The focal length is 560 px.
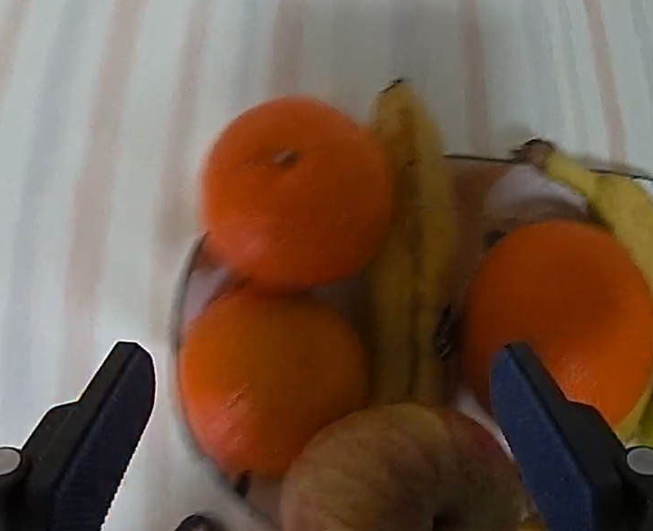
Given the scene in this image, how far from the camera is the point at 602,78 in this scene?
25.2 cm

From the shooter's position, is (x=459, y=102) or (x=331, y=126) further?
(x=459, y=102)

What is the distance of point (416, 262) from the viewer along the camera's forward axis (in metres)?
0.199

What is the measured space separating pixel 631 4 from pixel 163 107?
25.9 centimetres

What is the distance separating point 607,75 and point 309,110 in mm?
177

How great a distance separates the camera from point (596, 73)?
252 mm

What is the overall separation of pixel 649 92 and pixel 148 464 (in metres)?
0.314

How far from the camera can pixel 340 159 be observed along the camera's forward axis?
173 millimetres

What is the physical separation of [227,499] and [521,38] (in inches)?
10.32

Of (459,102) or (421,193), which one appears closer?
(421,193)

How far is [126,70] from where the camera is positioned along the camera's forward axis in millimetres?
236

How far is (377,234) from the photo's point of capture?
18.6 cm

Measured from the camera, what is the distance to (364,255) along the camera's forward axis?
0.617ft

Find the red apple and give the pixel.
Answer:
(402,511)

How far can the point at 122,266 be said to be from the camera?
23.6 cm

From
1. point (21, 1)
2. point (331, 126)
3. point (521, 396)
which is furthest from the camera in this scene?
point (21, 1)

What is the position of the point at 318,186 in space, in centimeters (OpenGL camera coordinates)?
(-0.2, 2.4, -17.0)

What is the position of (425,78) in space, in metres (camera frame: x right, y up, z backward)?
(0.046, 0.086, -0.246)
